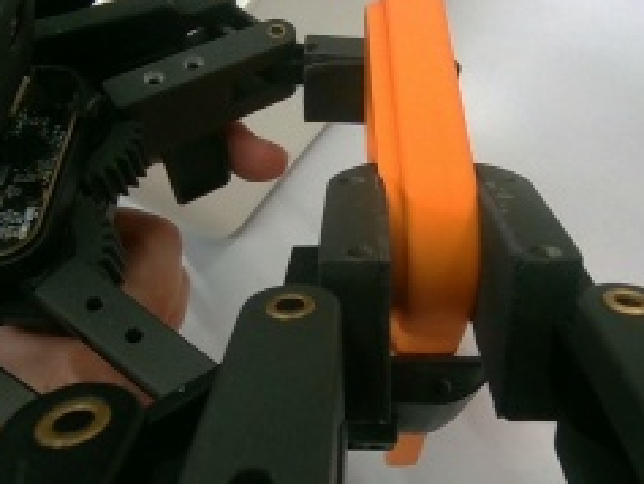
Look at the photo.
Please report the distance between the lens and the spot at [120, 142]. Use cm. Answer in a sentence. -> From the lens, the spot at [120, 142] is about 14.3 centimetres away.
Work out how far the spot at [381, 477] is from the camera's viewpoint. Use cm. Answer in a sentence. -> The scene depth at the spot at [381, 477] is 24.7 centimetres.
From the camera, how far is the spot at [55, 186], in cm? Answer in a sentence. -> The camera is separated from the spot at [55, 186] by 13.1 centimetres.
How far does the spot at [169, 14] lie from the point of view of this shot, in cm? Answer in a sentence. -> From the look of it, the spot at [169, 14] is 16.5 centimetres from the camera.
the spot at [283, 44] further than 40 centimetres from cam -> no
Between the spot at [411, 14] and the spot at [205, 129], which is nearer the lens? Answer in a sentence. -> Checking the spot at [205, 129] against the spot at [411, 14], the one with less depth is the spot at [411, 14].
